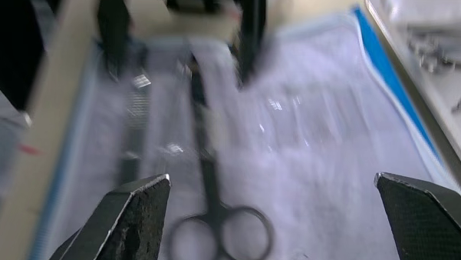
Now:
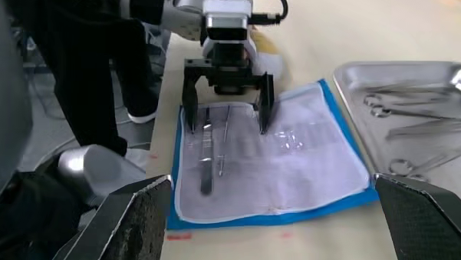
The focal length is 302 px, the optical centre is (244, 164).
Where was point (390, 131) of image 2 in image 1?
[459, 98]
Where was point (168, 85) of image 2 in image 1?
[76, 8]
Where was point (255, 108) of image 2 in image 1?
[234, 51]
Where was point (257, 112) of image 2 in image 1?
[236, 59]
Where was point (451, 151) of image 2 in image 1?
out of view
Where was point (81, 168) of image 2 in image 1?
out of view
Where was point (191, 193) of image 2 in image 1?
hidden
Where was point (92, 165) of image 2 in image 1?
out of view
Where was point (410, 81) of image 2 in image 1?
out of view
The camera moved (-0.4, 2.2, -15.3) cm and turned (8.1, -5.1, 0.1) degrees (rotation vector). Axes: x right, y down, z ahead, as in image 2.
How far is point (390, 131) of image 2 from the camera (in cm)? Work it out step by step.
Match in image 1: (459, 98)
Lens distortion: small
With the camera's turn undone = (459, 98) rotated by (-8.1, 5.1, -0.1) degrees = (497, 138)
Shift in x = 497 - 390 = 107 px
Pixels from centre = 497 - 244 = 253 px
Depth = (focal length * move right - pixels from centre * move ahead) / shift = (302 * (-0.4) - 253 * (-15.3)) / 107 = (-120.8 - (-3870.9)) / 107 = 3750.1 / 107 = 35.0 cm
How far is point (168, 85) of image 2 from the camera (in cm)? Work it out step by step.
Match in image 1: (76, 8)
Lens distortion: small
With the camera's turn undone = (76, 8) rotated by (-8.1, 5.1, -0.1) degrees = (118, 64)
Shift in x = 118 - 168 = -50 px
Pixels from centre = 118 - 244 = -126 px
Depth = (focal length * move right - pixels from centre * move ahead) / shift = (302 * (-0.4) - (-126) * (-15.3)) / (-50) = (-120.8 - 1927.8) / (-50) = -2048.6 / (-50) = 41.0 cm
